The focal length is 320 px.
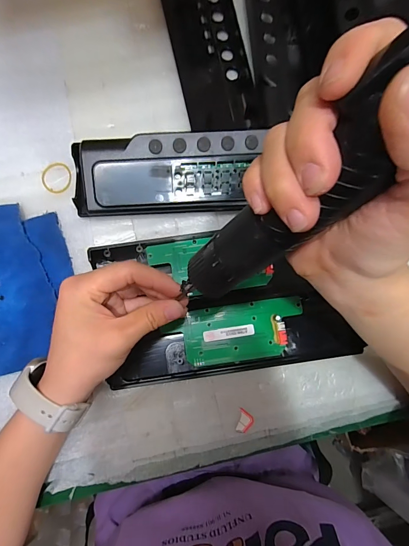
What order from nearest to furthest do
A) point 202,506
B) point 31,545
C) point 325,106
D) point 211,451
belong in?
point 325,106 < point 202,506 < point 211,451 < point 31,545

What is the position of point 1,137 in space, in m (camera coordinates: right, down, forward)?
(-0.203, -0.131, 0.330)

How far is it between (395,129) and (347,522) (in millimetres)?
261

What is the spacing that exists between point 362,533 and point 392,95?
267 millimetres

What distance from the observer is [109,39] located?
36.6 cm

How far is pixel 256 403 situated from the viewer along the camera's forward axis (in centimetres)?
30.7

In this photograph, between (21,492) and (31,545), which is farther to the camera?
(31,545)

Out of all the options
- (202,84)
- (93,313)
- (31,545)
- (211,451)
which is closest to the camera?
(93,313)

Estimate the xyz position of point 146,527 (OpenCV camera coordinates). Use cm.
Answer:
(-5.0, 22.2, 25.1)

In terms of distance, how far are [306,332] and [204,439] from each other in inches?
5.68

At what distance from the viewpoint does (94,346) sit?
21.5 centimetres

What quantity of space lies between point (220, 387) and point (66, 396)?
0.147 meters

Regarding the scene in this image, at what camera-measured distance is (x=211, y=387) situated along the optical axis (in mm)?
305

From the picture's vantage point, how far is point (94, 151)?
0.301m

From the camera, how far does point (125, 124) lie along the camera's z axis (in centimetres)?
34.8

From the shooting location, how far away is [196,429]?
297 mm

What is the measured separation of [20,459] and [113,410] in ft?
0.289

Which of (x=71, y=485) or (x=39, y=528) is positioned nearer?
(x=71, y=485)

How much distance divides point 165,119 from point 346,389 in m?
0.328

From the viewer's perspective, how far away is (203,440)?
0.970ft

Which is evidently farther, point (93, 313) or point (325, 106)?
point (93, 313)

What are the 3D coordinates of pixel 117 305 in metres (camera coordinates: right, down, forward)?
(-0.072, 0.028, 0.259)

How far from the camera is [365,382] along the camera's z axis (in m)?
0.318
